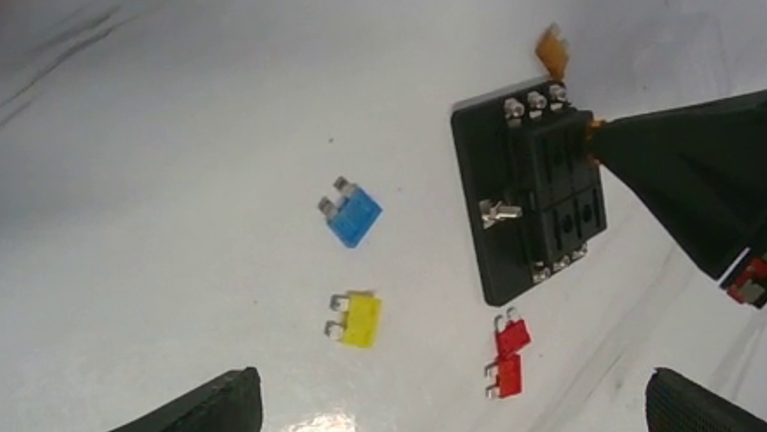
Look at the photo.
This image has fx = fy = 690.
> Looking at this frame, how far are the fingertips from the blue fuse? Reply in plain English.
Distance from the fingertips to the blue fuse: 0.108 m.
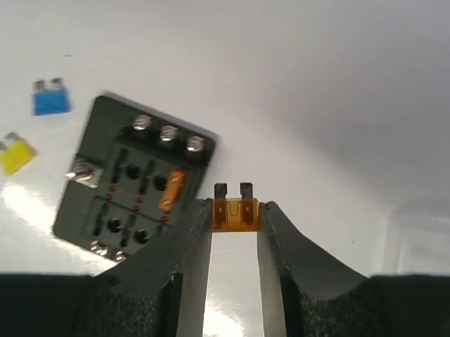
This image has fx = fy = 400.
> Looking at this frame, how far are the fingertips from the blue fuse at pixel (49,102)? Reply in plain English.
Distance from the fingertips to the blue fuse at pixel (49,102): 0.129 m.
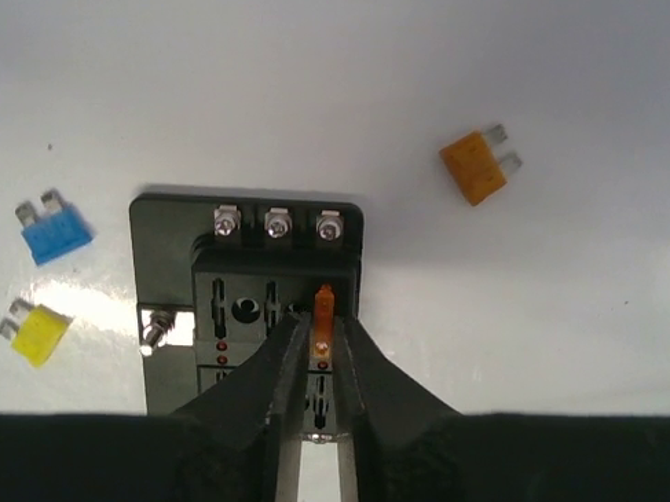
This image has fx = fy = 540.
> Looking at this frame, how far are the fingertips from the blue fuse at pixel (52,235)? Reply in plain English.
Distance from the fingertips to the blue fuse at pixel (52,235): 0.086 m.
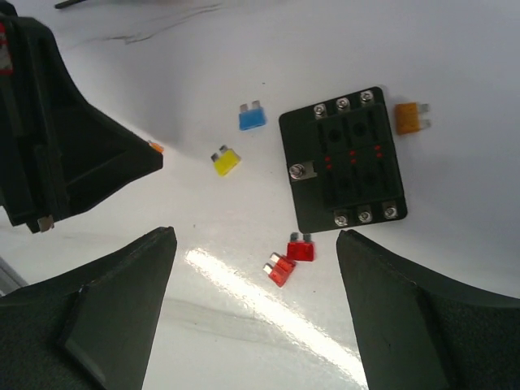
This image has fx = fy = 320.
> Looking at this frame, how far are the fingertips from the blue fuse? Reply in plain English.
Distance from the fingertips to the blue fuse: 0.113 m.
